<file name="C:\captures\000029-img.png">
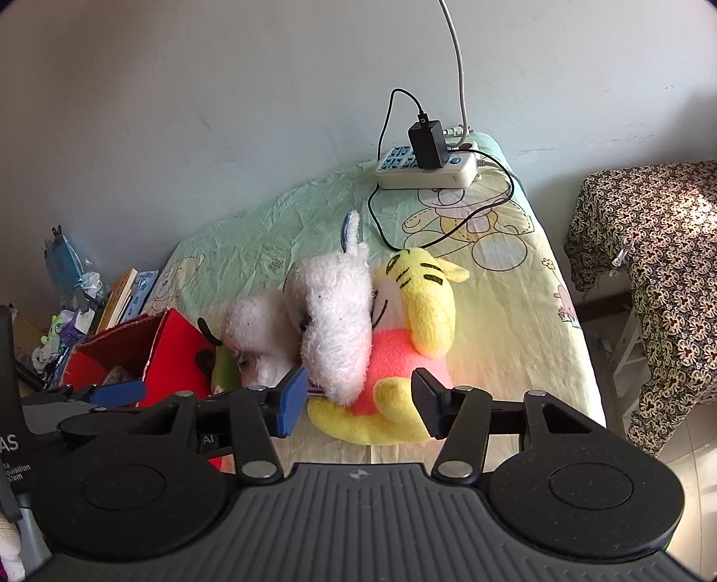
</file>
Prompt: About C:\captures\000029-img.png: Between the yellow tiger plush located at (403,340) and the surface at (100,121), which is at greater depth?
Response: surface at (100,121)

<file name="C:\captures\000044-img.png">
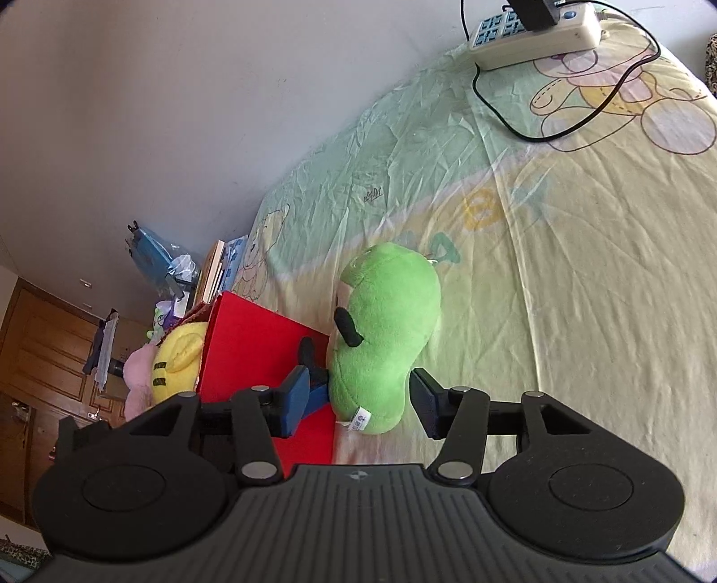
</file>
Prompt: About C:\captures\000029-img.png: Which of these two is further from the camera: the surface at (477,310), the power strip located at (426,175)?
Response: power strip located at (426,175)

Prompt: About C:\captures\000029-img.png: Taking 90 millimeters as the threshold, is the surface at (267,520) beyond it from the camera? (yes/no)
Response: no

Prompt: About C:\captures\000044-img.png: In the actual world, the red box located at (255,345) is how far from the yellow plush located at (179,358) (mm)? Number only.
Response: 64

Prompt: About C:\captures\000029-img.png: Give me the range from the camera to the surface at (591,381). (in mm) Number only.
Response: 237

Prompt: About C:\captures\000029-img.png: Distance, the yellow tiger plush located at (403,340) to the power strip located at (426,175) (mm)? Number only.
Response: 315

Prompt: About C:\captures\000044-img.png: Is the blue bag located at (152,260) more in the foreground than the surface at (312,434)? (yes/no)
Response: no

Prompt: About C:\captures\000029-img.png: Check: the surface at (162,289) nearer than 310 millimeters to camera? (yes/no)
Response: no

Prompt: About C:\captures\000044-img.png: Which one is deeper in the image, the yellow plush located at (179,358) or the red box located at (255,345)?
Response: red box

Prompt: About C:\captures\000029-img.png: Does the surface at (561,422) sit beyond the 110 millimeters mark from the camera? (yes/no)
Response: no

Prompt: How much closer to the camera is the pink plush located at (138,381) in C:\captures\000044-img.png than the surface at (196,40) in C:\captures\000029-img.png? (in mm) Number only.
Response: 152

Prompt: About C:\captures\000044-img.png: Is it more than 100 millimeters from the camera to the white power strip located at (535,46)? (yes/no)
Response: yes

